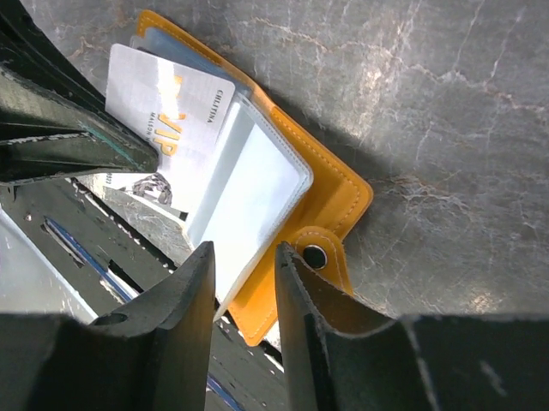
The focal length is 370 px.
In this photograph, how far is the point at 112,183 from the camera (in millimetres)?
199

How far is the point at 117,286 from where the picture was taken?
302mm

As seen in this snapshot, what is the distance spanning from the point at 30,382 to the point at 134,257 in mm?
264

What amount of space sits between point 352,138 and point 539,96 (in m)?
0.061

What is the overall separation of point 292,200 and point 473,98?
70 mm

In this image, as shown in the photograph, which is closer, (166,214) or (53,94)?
(53,94)

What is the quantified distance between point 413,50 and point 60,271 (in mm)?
366

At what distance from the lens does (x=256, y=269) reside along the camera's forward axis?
0.560ft

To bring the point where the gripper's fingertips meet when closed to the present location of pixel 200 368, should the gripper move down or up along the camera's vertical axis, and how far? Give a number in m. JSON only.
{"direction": "down", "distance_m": 0.028}

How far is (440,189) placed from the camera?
0.140 metres

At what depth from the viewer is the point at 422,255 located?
0.150m

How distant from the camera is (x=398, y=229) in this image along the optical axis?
0.501 ft

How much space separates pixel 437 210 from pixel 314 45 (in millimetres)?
81

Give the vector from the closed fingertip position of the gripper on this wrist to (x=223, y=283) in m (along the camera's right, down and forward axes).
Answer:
(-0.013, 0.022, 0.034)

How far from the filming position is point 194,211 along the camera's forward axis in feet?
0.664

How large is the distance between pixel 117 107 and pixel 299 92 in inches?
3.25

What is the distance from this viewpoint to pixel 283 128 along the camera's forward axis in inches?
6.23

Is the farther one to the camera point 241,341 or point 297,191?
point 241,341

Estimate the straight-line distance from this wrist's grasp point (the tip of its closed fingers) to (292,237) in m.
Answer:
0.020

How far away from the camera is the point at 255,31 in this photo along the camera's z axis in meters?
0.165

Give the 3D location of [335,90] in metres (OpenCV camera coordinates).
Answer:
(0.025, -0.047, 0.152)

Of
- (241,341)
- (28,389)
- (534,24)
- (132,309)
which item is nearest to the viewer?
(28,389)

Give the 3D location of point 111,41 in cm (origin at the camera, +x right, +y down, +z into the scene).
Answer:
(-10.2, -10.3, 22.4)

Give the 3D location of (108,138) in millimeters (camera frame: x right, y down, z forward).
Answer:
(-78, -32, 168)

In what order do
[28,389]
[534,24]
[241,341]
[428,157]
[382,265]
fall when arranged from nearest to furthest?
1. [28,389]
2. [534,24]
3. [428,157]
4. [382,265]
5. [241,341]

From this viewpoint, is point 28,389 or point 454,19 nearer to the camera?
point 28,389

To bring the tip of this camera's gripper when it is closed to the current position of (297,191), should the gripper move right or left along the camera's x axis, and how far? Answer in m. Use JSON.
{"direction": "right", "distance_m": 0.021}
